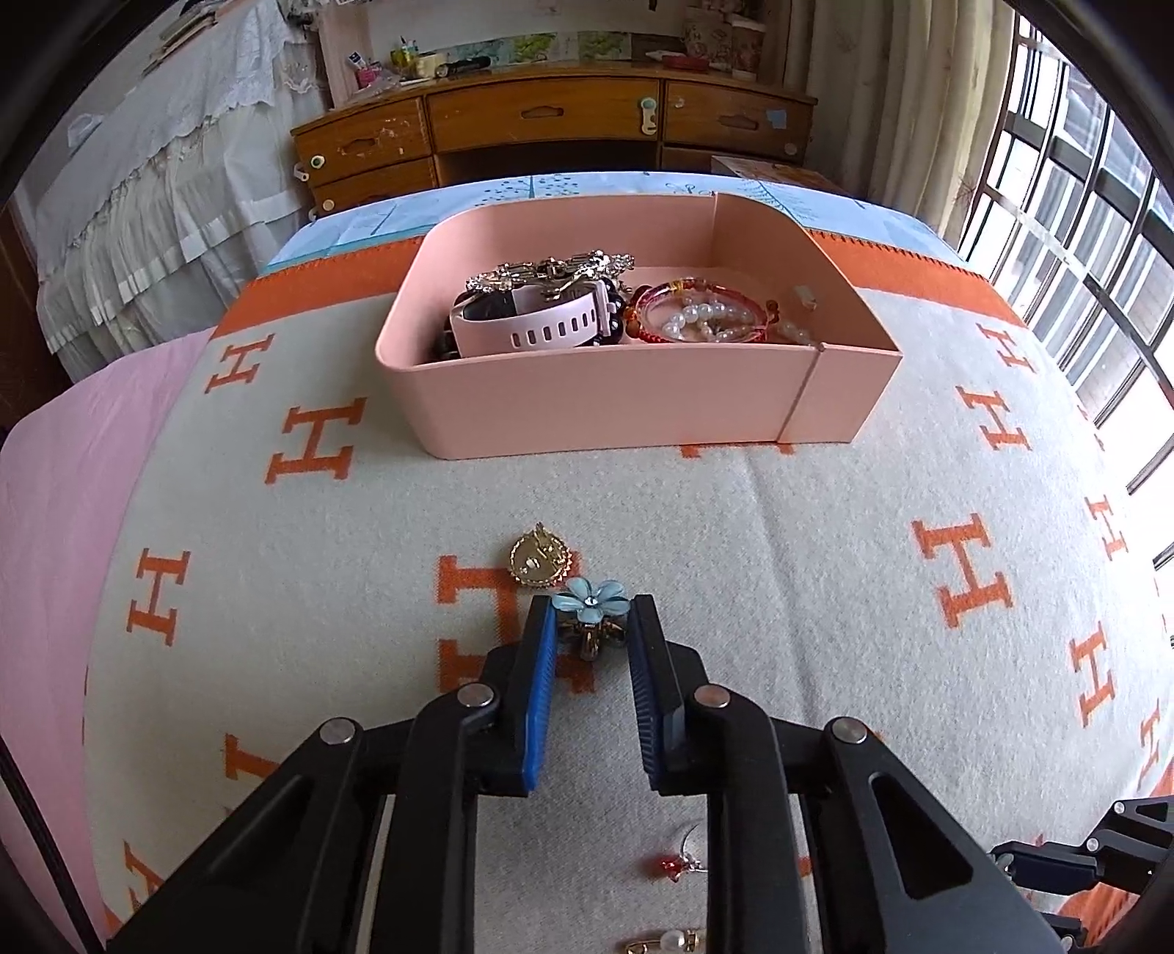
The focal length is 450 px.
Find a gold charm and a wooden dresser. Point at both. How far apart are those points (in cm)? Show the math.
Gold charm: pixel (540, 558), depth ≈ 13.6 cm
Wooden dresser: pixel (544, 117), depth ≈ 69.1 cm
Gap in the image plane ≈ 81.1 cm
Depth gap = 69.1 - 13.6 = 55.5 cm
Distance = √(gap in the image plane² + depth gap²) = √(81.1² + 55.5²) = 98.3 cm
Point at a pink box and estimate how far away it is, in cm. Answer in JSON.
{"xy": [633, 392], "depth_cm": 13.7}
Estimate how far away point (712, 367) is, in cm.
12.9
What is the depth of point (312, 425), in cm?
17.5
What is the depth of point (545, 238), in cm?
20.5
